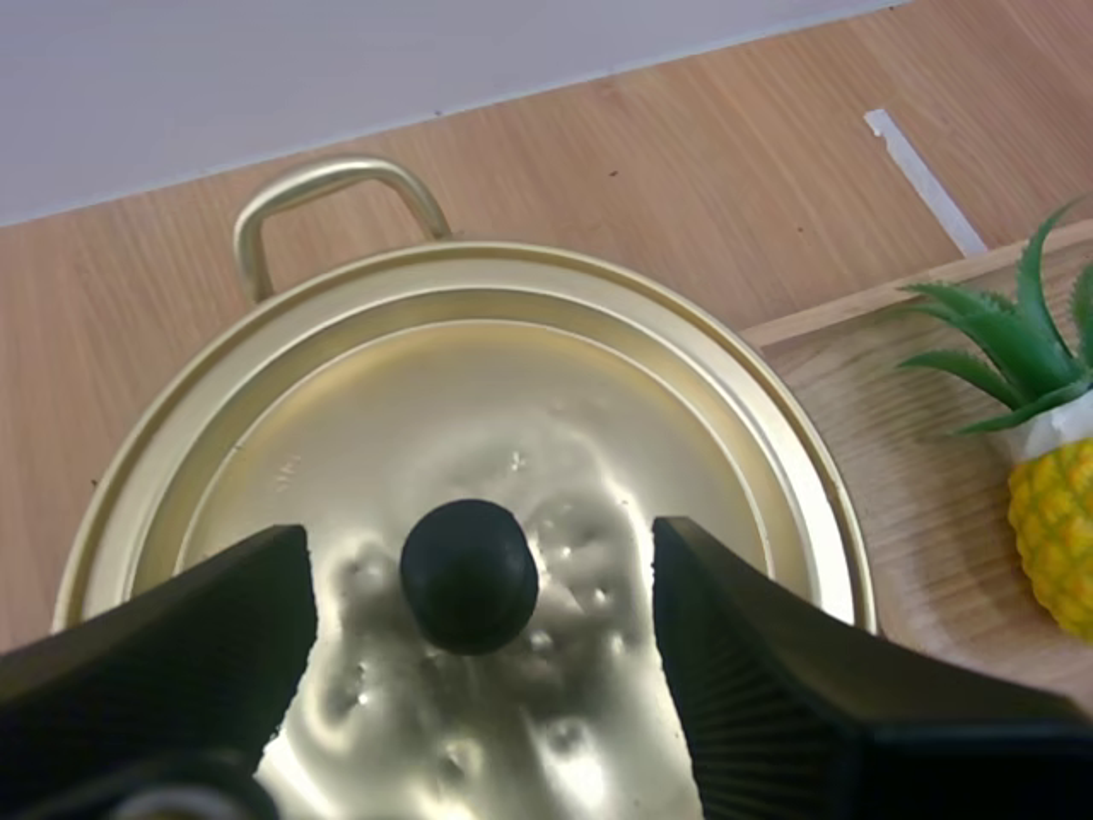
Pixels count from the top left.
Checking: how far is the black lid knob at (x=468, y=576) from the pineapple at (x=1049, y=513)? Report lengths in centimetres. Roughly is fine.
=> roughly 17 cm
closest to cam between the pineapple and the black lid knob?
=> the black lid knob
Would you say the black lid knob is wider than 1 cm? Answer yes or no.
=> yes
